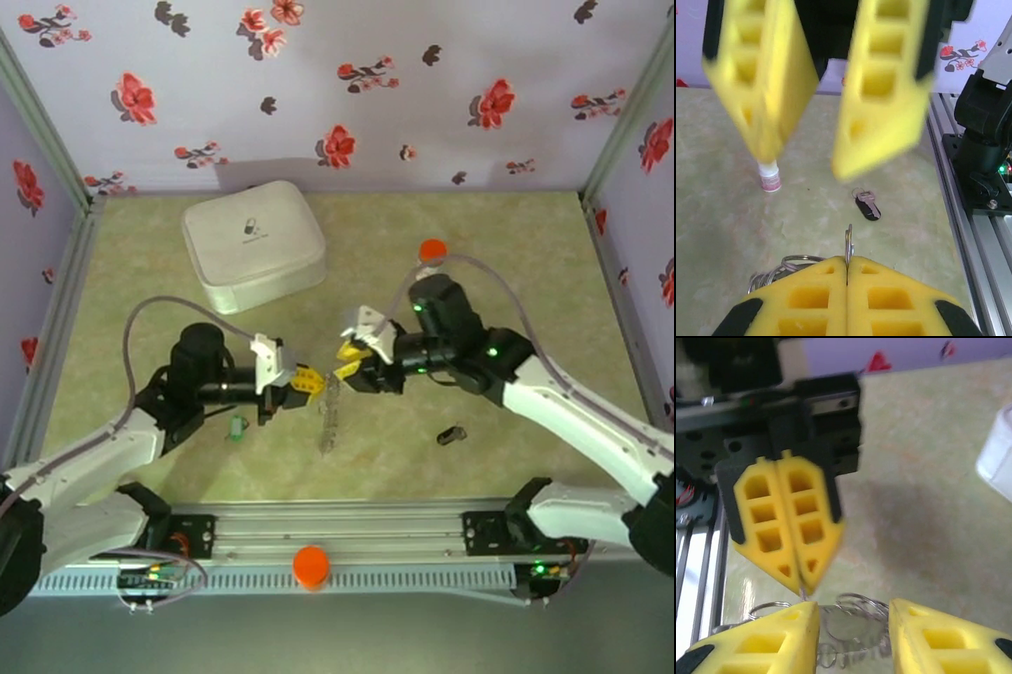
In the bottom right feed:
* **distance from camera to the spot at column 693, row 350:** 8.8 centimeters
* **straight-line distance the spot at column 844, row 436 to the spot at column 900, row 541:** 22.6 centimeters
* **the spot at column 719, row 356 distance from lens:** 9.2 centimeters
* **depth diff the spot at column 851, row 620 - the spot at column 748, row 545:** 18.3 centimeters
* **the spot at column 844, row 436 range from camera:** 16.0 centimeters
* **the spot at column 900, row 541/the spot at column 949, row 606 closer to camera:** the spot at column 949, row 606
